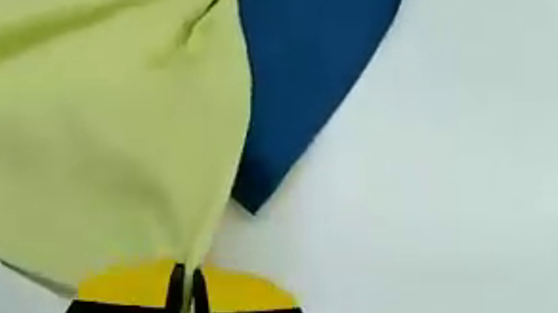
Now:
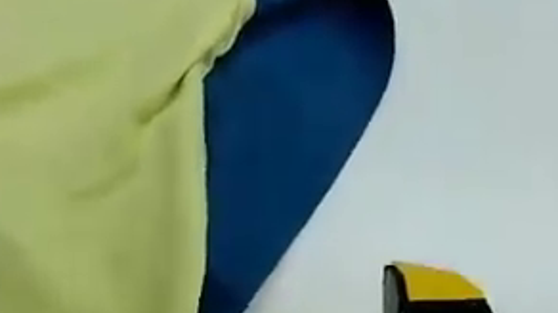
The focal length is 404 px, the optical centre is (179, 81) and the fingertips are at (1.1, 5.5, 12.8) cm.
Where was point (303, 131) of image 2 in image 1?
[330, 33]
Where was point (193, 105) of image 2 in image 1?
[234, 18]
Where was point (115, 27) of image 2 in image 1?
out of view
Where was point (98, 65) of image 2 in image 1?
out of view
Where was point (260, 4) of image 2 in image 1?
out of view
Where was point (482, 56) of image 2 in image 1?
out of view
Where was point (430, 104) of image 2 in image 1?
[445, 13]
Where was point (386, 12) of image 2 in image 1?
out of view
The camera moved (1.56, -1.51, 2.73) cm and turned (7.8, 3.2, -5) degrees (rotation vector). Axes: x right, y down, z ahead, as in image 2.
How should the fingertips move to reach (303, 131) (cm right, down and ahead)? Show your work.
In image 1: (330, 33)
Lens distortion: too large to triangulate
Depth ≈ 20.0 cm
Right of the camera ≈ 6.4 cm
Down from the camera ≈ 2.6 cm
Offset = (right, down, depth) − fingertips = (6.4, 2.6, 20.0) − (1.1, 5.5, 12.8) = (5.3, -2.9, 7.2) cm
Between the fingers? no
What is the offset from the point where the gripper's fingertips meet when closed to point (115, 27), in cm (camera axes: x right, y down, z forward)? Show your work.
In image 1: out of view, so can't triangulate
Depth ≈ 26.3 cm
Right of the camera = (x − centre x) × depth / focal length = (115 − 179) × 26.3 / 404 = -4.2 cm
Down from the camera = (y − centre y) × depth / focal length = (27 − 81) × 26.3 / 404 = -3.5 cm
Offset = (right, down, depth) − fingertips = (-4.2, -3.5, 26.3) − (1.1, 5.5, 12.8) = (-5.3, -9.0, 13.5) cm
Between the fingers? no
